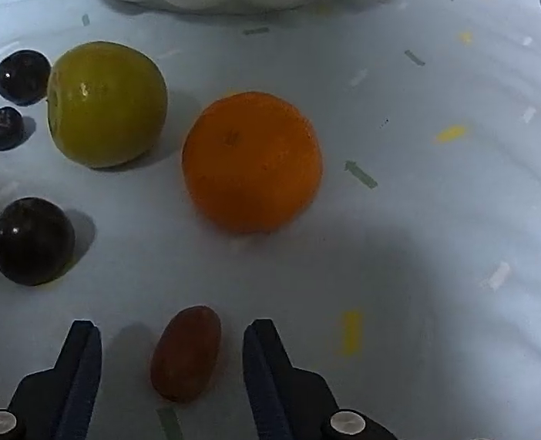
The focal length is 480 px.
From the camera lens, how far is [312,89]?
216 millimetres

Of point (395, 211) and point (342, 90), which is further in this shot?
point (342, 90)

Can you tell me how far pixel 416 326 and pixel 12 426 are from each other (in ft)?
0.390

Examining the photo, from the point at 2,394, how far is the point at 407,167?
6.59 inches

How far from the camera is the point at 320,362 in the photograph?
13.5 cm

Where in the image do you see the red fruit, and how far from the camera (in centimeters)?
(186, 353), 12.4 centimeters

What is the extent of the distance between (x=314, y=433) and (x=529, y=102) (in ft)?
0.746

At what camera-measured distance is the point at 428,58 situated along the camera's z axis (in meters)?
0.246

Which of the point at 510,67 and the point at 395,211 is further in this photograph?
the point at 510,67

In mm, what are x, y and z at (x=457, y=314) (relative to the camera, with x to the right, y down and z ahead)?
(63, 31, 148)

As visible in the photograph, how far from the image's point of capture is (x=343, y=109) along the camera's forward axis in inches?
8.20

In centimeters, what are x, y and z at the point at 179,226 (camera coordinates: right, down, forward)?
(-3.1, 0.2, 16.1)

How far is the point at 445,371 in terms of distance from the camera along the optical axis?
0.446ft

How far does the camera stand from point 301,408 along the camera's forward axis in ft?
0.278

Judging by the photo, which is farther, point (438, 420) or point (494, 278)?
point (494, 278)

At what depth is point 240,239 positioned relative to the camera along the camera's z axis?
16.0cm

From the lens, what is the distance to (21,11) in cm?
25.5
